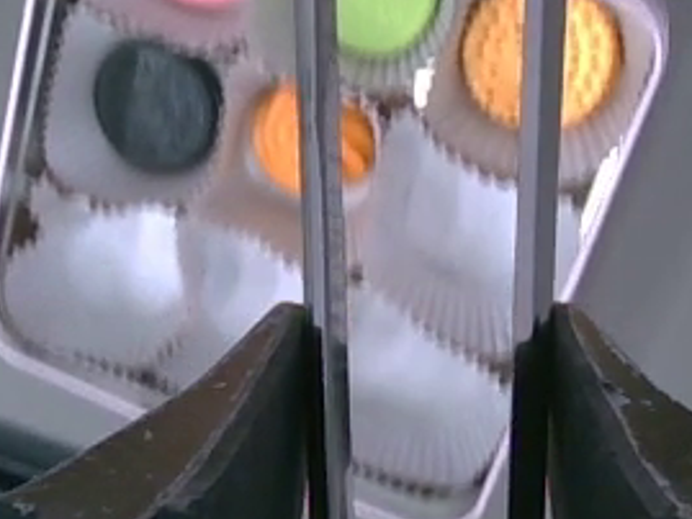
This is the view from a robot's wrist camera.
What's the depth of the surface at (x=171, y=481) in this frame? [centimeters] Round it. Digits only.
9
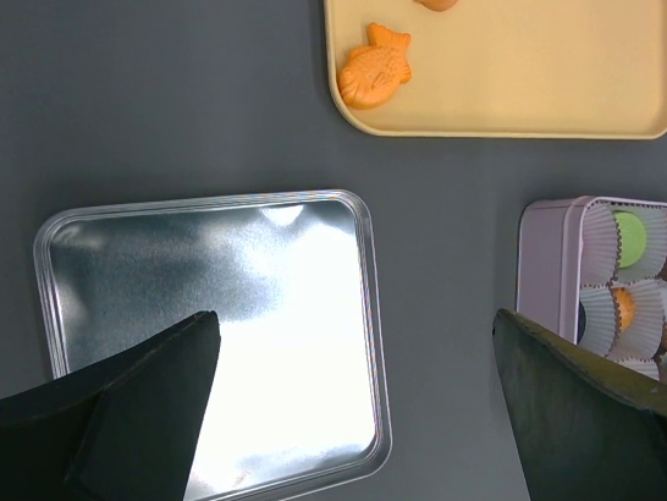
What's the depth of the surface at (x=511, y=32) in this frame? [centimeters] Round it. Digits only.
34
